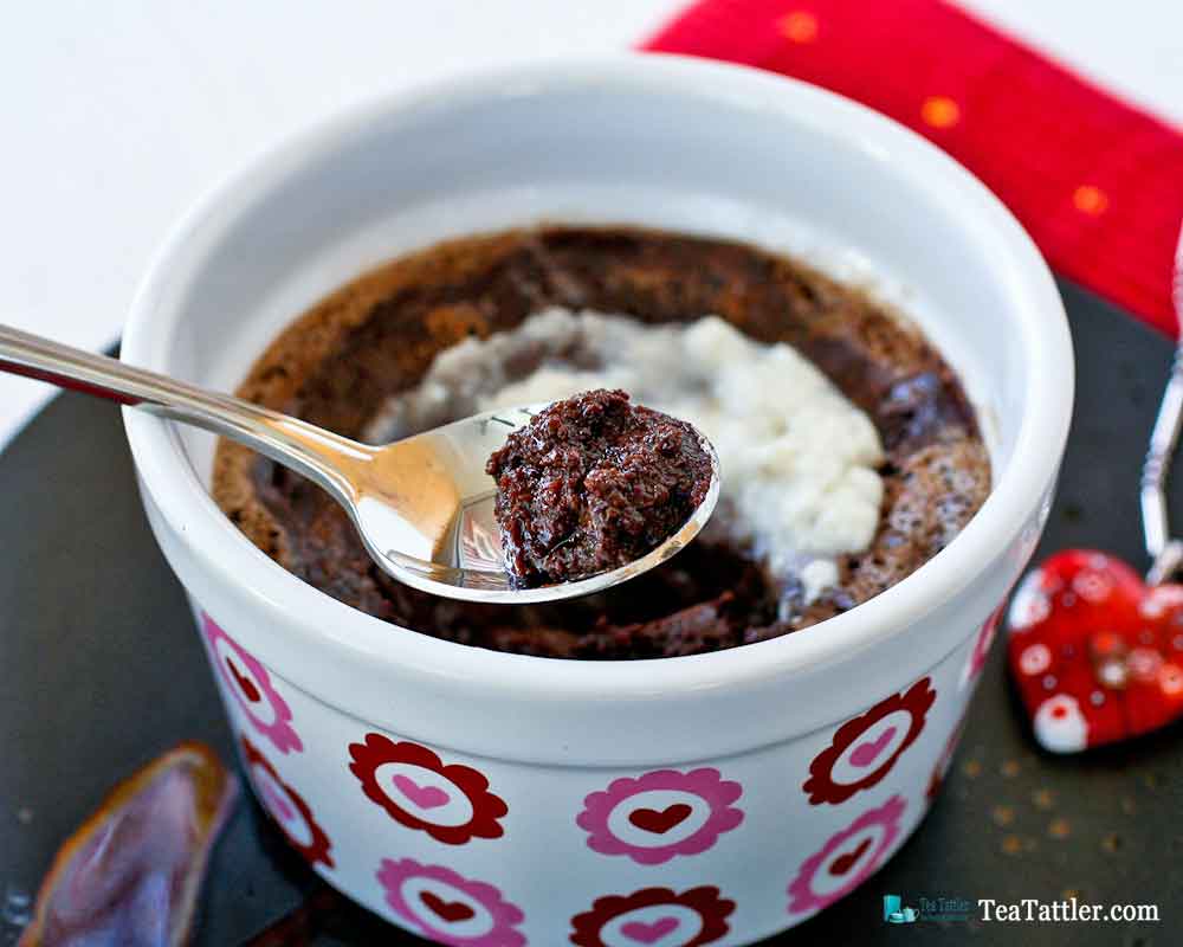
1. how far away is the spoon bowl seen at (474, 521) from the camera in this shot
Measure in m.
0.215 m
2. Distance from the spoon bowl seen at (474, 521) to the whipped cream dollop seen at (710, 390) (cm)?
4.2 cm
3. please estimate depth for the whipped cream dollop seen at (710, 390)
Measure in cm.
24.8 cm
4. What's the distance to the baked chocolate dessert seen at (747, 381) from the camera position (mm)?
245 mm
